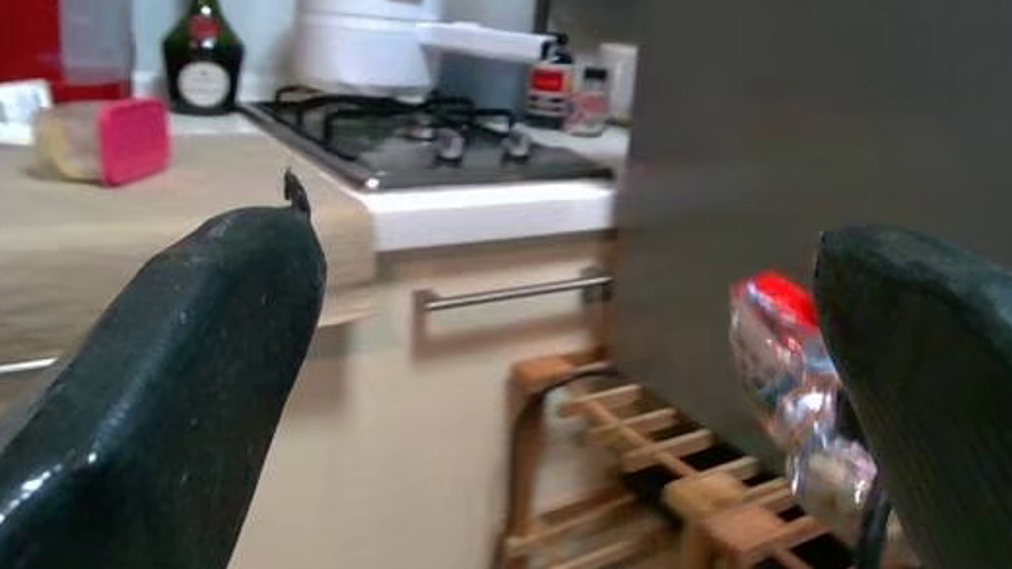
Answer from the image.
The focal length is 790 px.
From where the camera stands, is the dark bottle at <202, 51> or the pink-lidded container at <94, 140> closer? The pink-lidded container.
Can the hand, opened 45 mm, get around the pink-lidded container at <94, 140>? No.
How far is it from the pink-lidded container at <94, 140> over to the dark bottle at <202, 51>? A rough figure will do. Around 39 cm.
